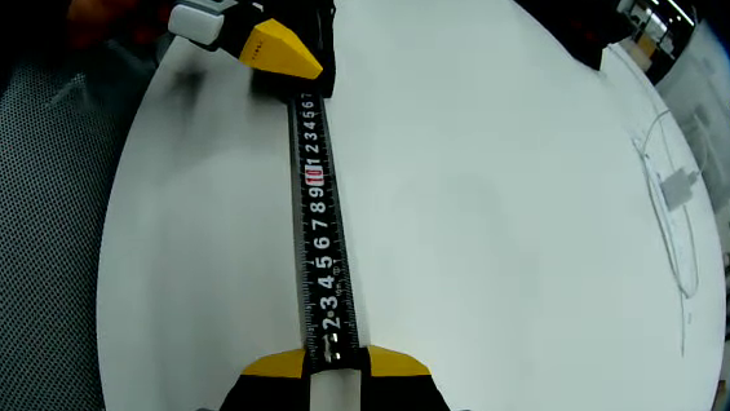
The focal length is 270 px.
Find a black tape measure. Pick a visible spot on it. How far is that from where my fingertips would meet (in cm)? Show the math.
Where the fingertips would meet: at (343, 336), depth ≈ 12.5 cm
Black tape measure: at (331, 336), depth ≈ 10.6 cm
Forward = object depth − fingertip depth = 10.6 − 12.5 = -1.9 cm
Right of the fingertips ≈ -0.6 cm
Down from the fingertips ≈ -0.9 cm
Total distance = √(forward² + right² + down²) = √((-1.9)² + (-0.6)² + (-0.9)²) = 2.2 cm
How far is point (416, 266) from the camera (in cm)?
13.9
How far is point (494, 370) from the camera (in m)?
0.114
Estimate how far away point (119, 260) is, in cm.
14.5
